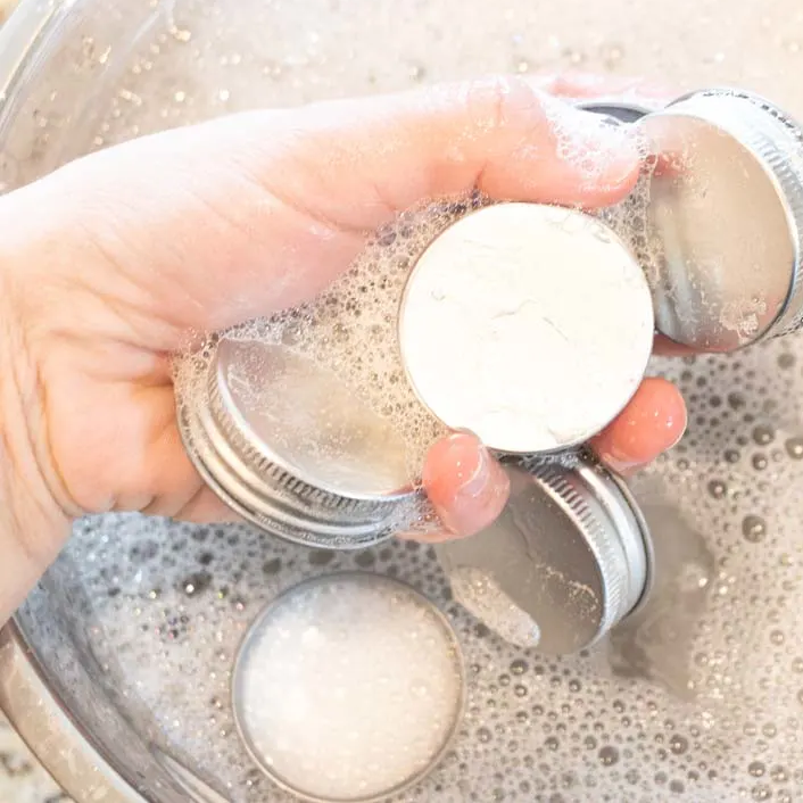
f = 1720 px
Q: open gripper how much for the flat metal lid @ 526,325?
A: 1.9 inches
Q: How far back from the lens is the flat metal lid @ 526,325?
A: 12.7 inches
